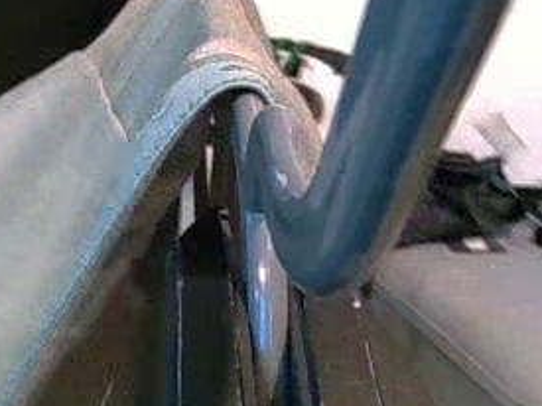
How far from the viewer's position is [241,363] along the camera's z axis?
2.97 inches

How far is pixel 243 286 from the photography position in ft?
0.274

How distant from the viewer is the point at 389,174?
0.218ft

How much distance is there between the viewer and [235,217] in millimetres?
89

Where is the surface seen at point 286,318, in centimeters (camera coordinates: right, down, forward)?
(0.1, 1.1, 8.1)

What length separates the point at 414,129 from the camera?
0.215 ft

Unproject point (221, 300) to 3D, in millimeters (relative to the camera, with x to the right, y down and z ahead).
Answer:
(-5, 9, 80)

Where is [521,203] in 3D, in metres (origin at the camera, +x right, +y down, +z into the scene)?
(0.387, -0.002, 1.317)

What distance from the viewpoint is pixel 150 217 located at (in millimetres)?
103

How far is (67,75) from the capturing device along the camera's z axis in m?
0.159

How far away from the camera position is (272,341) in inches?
3.16

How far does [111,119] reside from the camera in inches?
5.58

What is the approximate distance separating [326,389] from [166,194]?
0.036 metres
